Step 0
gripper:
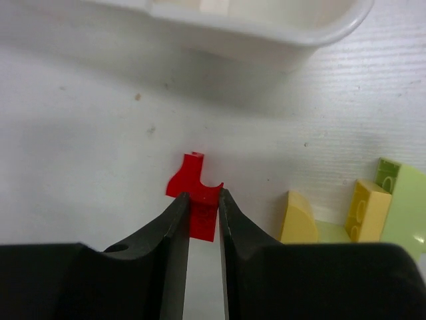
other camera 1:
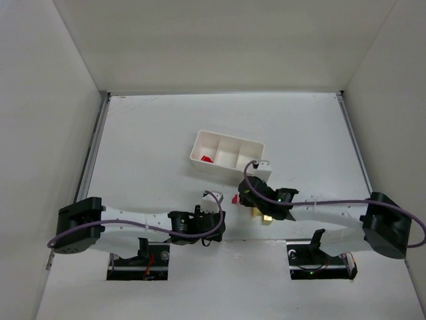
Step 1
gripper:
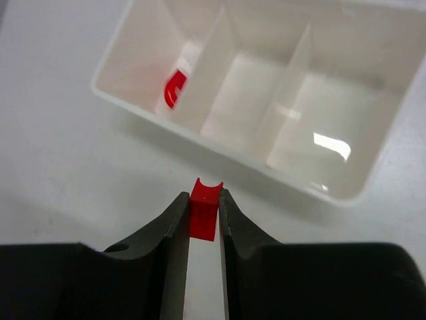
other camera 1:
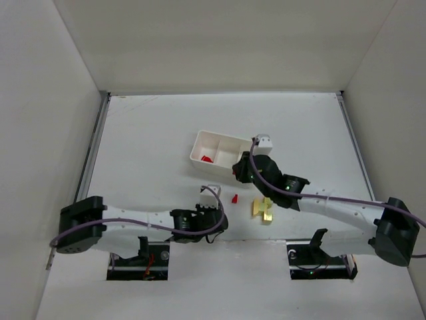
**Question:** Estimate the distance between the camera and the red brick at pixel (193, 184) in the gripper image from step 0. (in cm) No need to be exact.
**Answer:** approx. 17 cm

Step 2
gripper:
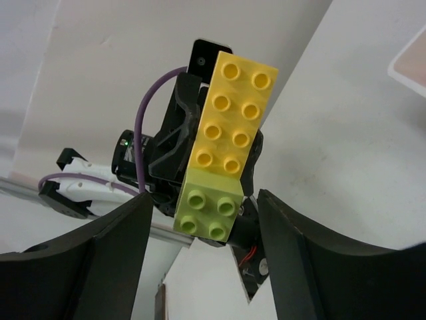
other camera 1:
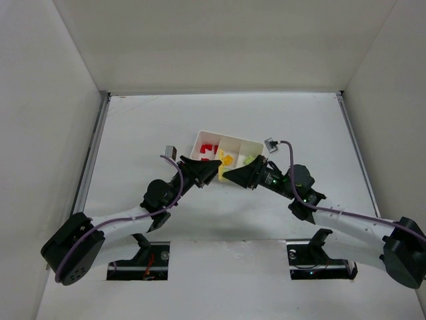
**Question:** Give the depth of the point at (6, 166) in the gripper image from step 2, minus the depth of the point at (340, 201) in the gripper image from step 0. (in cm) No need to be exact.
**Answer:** 53 cm

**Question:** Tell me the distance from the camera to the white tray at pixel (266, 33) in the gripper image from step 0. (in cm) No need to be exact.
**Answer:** approx. 8 cm

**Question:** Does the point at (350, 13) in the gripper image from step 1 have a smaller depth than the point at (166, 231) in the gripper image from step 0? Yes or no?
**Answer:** no

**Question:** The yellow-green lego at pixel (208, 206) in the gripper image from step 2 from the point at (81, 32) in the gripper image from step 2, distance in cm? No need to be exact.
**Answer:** approx. 64 cm

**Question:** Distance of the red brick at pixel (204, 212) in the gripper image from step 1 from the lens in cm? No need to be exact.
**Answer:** approx. 15 cm

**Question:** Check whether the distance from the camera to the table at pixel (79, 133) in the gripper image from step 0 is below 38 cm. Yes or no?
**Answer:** yes

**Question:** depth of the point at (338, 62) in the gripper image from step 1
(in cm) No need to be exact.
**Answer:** approx. 25 cm

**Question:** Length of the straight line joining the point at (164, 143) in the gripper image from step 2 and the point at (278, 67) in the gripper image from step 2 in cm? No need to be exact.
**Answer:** approx. 61 cm

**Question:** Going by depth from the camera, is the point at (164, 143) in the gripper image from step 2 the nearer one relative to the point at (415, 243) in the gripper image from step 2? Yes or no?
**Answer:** yes

